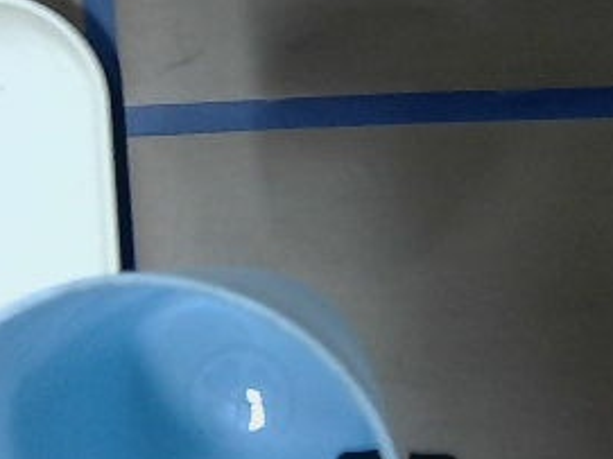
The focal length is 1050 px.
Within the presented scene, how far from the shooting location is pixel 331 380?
0.218 m

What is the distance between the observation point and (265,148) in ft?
1.104

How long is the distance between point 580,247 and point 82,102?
0.167 metres

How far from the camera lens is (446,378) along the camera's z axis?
358 millimetres

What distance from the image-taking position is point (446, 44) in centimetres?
32.4

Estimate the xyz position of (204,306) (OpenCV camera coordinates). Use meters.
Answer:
(-0.021, 0.015, 0.216)

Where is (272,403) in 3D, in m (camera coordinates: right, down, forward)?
(-0.007, 0.037, 0.226)

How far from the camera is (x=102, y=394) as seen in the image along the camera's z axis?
0.688ft

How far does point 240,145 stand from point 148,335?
5.02 inches

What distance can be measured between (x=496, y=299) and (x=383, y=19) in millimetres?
100

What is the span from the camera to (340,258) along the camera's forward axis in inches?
13.65

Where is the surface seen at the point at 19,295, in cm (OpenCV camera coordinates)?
(-9.5, 2.1, 35.1)

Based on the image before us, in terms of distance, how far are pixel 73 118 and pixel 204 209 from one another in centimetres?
5.1

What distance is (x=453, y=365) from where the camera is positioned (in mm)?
356

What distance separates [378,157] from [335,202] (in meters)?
0.021

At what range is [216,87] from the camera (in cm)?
33.1

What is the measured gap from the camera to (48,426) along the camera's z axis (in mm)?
194
